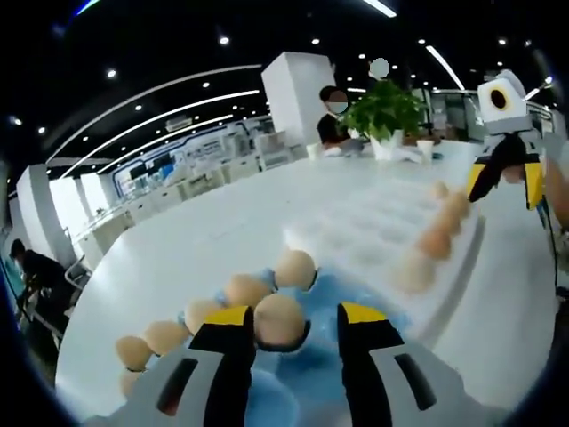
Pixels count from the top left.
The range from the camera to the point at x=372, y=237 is 8.4 inches.
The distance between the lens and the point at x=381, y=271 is 6.3 inches.
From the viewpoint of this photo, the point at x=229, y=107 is 207.6 inches away.
